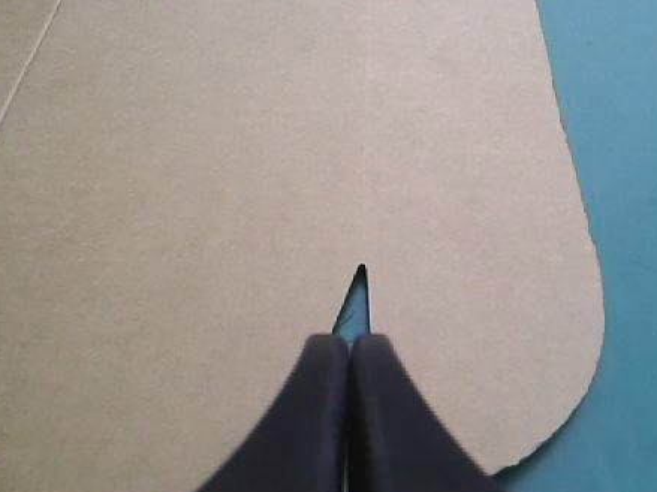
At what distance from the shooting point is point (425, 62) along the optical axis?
0.40 m

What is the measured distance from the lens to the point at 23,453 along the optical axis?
0.874 feet

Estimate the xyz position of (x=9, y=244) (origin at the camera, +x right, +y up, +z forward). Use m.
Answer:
(-0.135, 0.001, 0.319)

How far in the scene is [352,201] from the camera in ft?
1.11

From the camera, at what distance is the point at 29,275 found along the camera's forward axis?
0.31 metres

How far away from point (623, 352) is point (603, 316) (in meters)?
0.02

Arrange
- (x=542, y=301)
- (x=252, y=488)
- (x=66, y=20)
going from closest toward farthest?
(x=252, y=488)
(x=542, y=301)
(x=66, y=20)

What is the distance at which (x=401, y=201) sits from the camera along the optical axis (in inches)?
13.34

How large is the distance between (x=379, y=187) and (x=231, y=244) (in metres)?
0.07

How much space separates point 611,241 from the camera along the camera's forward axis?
32.7 cm

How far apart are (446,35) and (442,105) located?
59 millimetres

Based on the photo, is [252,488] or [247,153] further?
[247,153]

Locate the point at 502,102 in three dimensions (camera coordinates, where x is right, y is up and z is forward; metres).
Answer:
(0.090, 0.075, 0.380)

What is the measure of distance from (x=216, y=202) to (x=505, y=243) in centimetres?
13.0

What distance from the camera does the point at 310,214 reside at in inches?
13.10

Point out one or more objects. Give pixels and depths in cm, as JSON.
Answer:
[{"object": "small V-shaped notch", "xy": [361, 280], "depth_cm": 31.4}]

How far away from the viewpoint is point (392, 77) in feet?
1.28

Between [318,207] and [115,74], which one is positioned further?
[115,74]
